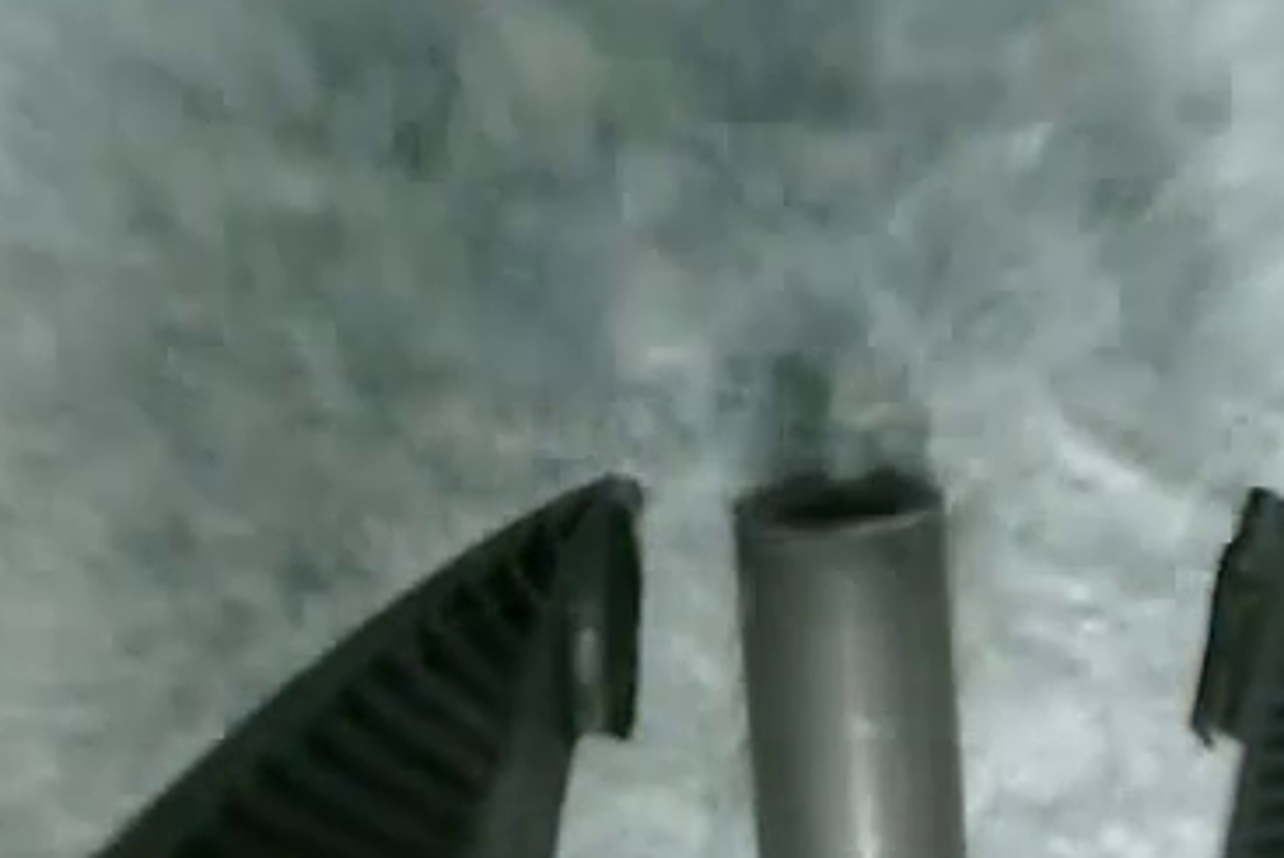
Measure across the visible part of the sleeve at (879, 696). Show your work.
Physical size ≈ 1.7 cm
Edges: (748, 705), (957, 692)
Size in pixels = √((957 − 748)² + (705 − 692)²) = 209 px
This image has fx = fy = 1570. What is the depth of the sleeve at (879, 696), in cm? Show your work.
Depth = focal length × physical size ÷ size in pixels = 1570 × 1.7 ÷ 209 = 12.8 cm
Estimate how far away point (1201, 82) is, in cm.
13.5
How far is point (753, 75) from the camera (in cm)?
13.5
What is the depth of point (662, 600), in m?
0.137
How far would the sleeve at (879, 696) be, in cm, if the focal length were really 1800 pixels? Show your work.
Depth = focal length × physical size ÷ size in pixels = 1800 × 1.7 ÷ 209 = 14.6 cm
